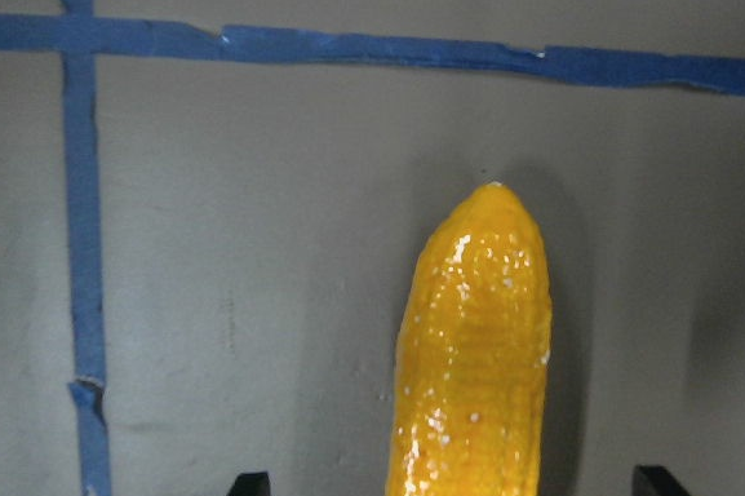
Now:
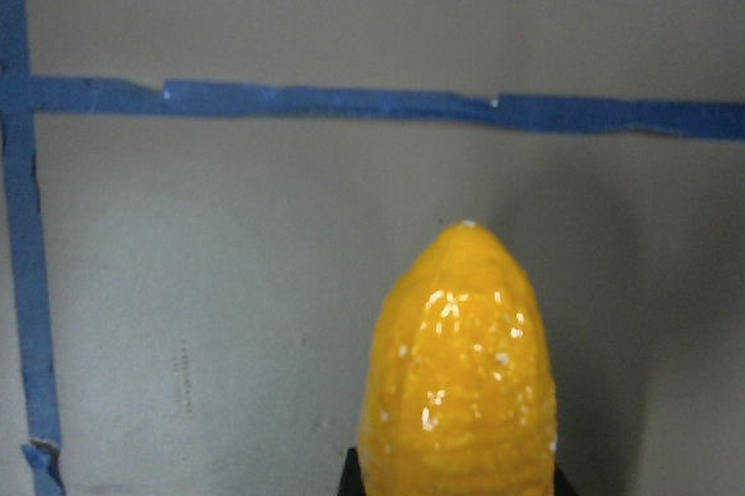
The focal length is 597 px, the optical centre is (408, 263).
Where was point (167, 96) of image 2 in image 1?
[225, 40]
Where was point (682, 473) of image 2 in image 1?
[709, 424]
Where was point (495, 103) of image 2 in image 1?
[541, 55]
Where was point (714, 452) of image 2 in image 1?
[741, 404]
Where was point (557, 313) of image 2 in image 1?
[593, 263]
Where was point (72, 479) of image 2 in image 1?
[115, 418]
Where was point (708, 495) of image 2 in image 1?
[733, 446]
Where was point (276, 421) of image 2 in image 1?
[317, 364]
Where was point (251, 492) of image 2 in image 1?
[289, 434]
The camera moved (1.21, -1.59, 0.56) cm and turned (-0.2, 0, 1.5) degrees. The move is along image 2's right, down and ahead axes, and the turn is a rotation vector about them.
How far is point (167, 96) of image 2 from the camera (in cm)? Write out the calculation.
Same point in image 1: (225, 40)
Lens distortion: small
Corrected for the turn = (225, 40) rotated by (0.2, 0, -1.5) degrees = (219, 42)
Disparity in y = 42 − 96 = -54 px
Pixels from centre = 42 − 263 = -221 px
Depth = (focal length × move down − pixels from centre × move ahead) / disparity = (597 × (-1.59) − (-221) × 0.56) / (-54) = (-949.23 − (-123.76)) / (-54) = -825.47 / (-54) = 15.3 cm
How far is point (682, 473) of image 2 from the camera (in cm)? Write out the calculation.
Same point in image 1: (709, 424)
Lens distortion: small
Corrected for the turn = (709, 424) rotated by (0.2, 0, -1.5) degrees = (713, 414)
Disparity in y = 414 − 473 = -59 px
Pixels from centre = 414 − 263 = 151 px
Depth = (focal length × move down − pixels from centre × move ahead) / disparity = (597 × (-1.59) − 151 × 0.56) / (-59) = (-949.23 − 84.56) / (-59) = -1033.79 / (-59) = 17.5 cm
